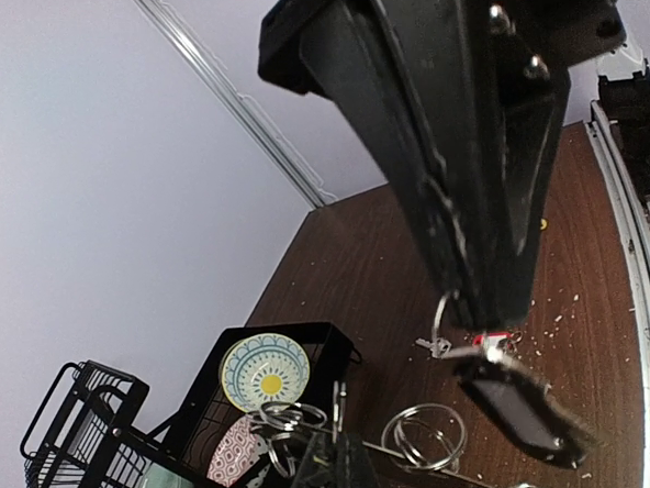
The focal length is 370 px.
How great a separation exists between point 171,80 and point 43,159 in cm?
36.2

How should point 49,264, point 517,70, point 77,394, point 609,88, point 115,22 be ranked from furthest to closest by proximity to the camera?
point 115,22
point 49,264
point 77,394
point 609,88
point 517,70

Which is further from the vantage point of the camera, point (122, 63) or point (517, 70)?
point (122, 63)

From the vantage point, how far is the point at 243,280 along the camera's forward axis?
2.649 feet

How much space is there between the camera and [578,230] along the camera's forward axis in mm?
402

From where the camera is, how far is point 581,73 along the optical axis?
502mm

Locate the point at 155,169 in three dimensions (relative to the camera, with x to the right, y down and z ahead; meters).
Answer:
(-0.352, -0.155, 0.703)

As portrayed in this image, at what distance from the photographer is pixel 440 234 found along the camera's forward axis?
2.58 inches

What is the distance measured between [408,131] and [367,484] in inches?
2.77

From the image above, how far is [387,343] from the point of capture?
48.8 cm

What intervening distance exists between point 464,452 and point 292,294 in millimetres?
492

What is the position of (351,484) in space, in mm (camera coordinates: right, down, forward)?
(5, 49, 64)

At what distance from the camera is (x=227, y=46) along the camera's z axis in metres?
0.779

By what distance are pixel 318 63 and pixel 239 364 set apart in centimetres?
49.1

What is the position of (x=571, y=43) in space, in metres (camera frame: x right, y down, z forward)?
(0.068, -0.057, 0.077)

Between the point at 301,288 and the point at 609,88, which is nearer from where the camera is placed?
the point at 609,88

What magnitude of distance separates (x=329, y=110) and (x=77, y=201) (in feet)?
1.890

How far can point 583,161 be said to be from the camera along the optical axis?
18.78 inches

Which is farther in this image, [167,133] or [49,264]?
[167,133]

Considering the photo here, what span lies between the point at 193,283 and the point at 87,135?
37.1 cm

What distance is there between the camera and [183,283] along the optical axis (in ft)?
2.302

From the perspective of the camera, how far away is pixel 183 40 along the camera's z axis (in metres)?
0.778

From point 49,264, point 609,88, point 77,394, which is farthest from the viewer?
point 49,264
